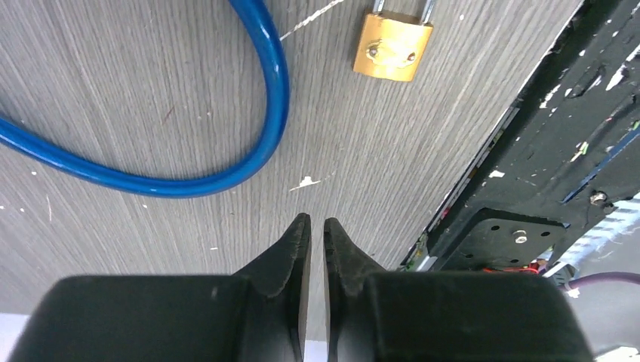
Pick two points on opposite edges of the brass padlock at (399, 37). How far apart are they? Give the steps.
Physical size ≈ 2.9 cm
Opposite edges: (362, 28), (426, 44)
Size in the image = √((426 − 362)² + (44 − 28)²) = 66 px
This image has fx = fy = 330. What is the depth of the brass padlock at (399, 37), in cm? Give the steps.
Distance from the camera = focal length × physical size / size in the image = 330 × 2.9 / 66 = 14.5 cm
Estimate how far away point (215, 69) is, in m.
0.164
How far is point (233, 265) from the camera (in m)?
0.311
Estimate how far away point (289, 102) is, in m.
0.171
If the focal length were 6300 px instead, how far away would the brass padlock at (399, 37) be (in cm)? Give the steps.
Distance from the camera = focal length × physical size / size in the image = 6300 × 2.9 / 66 = 276.8 cm
